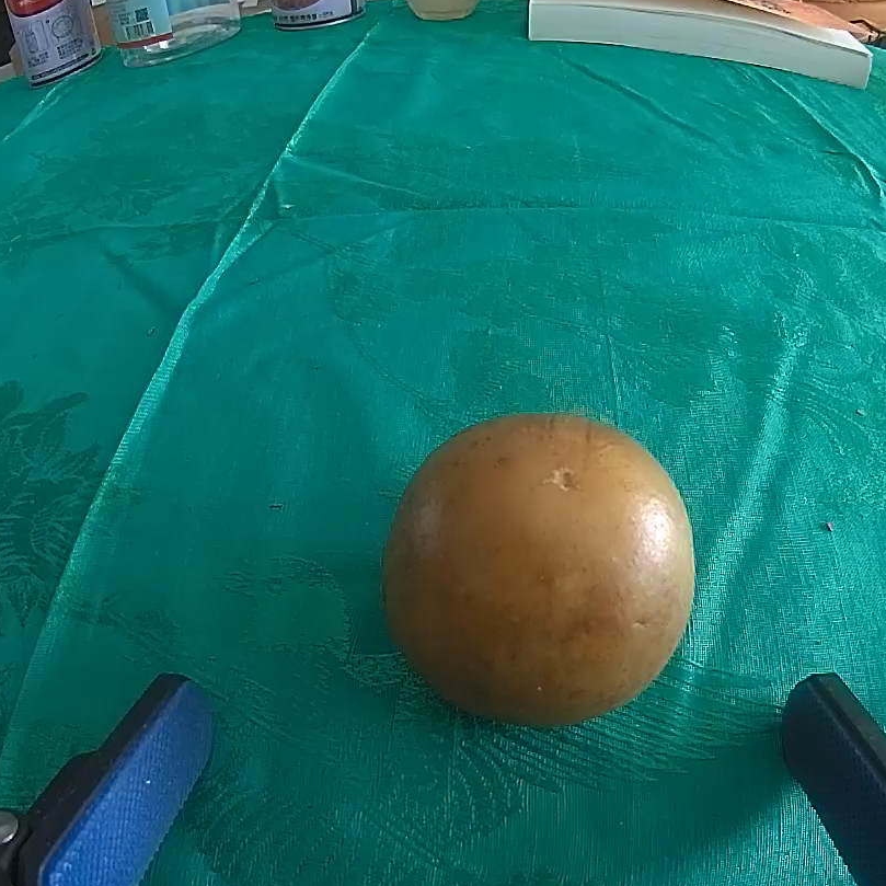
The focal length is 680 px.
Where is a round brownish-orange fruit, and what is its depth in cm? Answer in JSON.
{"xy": [536, 572], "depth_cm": 8.4}
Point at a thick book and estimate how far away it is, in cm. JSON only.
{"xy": [578, 3], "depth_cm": 30.0}
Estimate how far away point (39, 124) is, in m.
0.297
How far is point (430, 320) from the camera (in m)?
0.170
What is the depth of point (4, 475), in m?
0.142
